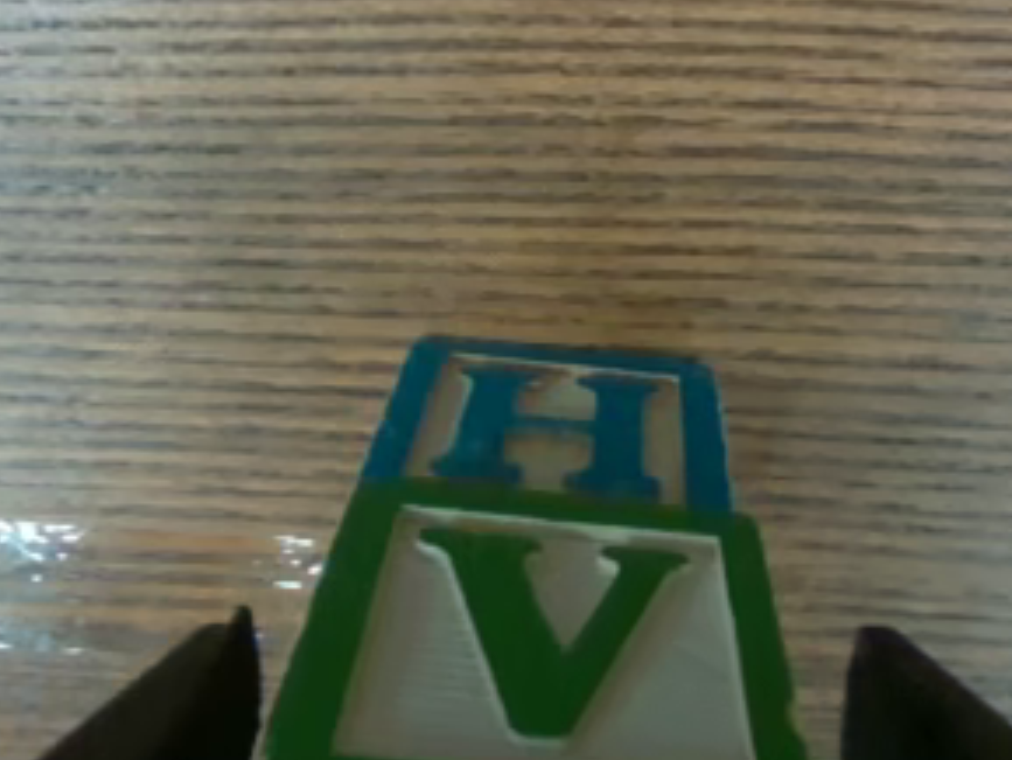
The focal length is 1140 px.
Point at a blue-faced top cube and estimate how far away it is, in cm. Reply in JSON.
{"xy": [534, 418], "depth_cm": 9.2}
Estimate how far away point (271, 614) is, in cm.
12.7
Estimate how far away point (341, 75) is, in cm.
10.4
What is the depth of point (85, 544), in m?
0.125
